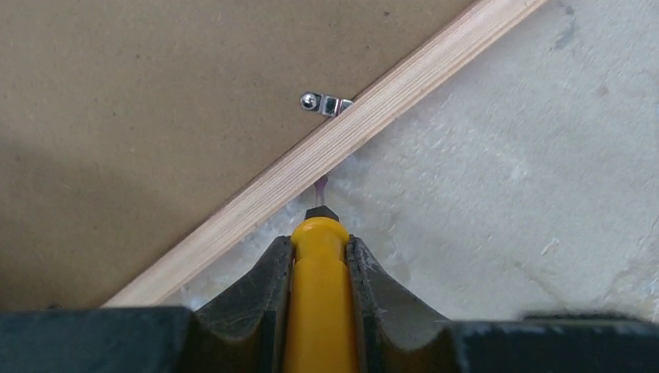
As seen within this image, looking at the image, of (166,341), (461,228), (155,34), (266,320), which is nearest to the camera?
(166,341)

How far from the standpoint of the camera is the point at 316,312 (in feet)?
0.34

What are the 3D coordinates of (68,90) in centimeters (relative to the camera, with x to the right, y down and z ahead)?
(-11.2, -4.1, 18.4)

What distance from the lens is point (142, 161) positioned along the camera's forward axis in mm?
190

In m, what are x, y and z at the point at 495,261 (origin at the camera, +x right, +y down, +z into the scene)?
(0.076, 0.035, 0.202)

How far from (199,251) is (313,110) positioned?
8.2 centimetres

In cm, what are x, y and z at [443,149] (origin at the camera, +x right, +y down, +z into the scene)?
(5.0, -1.6, 19.2)

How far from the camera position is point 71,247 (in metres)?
0.20

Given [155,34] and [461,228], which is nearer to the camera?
[155,34]

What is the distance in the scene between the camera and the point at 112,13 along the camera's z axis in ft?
0.58

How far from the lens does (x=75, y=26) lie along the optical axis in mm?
178

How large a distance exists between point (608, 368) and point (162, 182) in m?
0.19

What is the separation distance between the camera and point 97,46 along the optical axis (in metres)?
0.18

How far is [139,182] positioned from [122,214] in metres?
0.02

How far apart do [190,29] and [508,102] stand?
137 mm

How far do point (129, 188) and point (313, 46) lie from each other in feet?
0.33

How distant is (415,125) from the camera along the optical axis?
19.0 cm

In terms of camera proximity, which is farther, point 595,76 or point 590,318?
point 590,318

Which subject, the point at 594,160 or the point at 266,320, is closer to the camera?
the point at 266,320

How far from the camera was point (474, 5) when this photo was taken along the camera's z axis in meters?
0.17

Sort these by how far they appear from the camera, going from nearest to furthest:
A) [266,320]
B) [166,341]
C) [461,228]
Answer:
[166,341]
[266,320]
[461,228]

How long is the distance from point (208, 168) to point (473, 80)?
120 millimetres

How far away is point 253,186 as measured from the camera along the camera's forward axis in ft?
0.62
